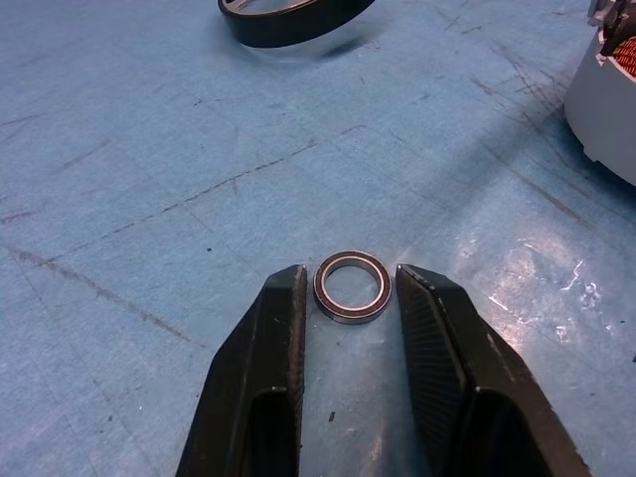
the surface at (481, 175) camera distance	13.0 centimetres
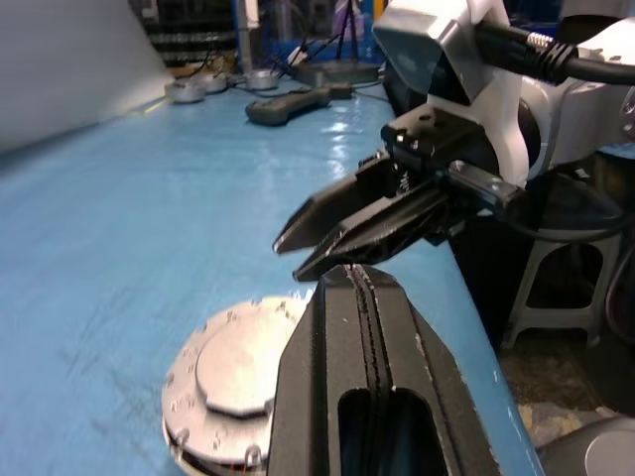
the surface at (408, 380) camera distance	6.3 centimetres
